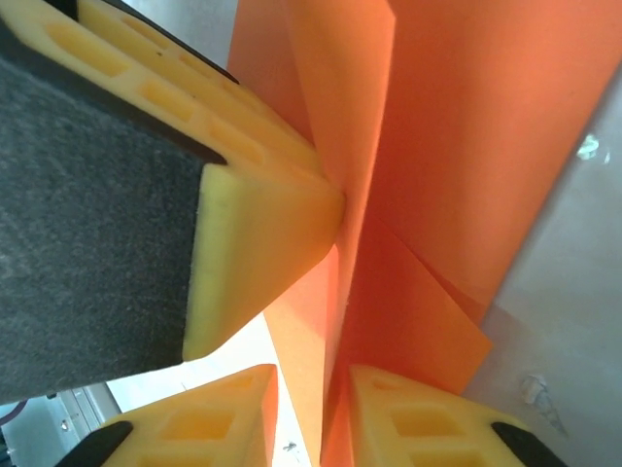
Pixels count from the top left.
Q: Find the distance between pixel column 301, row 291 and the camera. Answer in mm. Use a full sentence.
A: In this image, the depth of pixel column 301, row 291 is roughly 110mm.
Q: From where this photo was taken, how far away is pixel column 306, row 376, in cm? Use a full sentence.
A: Along the camera's viewing axis, pixel column 306, row 376 is 11cm out.
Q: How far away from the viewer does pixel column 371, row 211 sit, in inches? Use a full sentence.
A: From where the picture was taken, pixel column 371, row 211 is about 3in away.
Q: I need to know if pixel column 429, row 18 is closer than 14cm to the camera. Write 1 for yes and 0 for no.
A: 1
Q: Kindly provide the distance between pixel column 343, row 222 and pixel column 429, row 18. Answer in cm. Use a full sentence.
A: The 3D distance between pixel column 343, row 222 and pixel column 429, row 18 comes to 4cm.
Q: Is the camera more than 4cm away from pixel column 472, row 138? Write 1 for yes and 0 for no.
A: 1
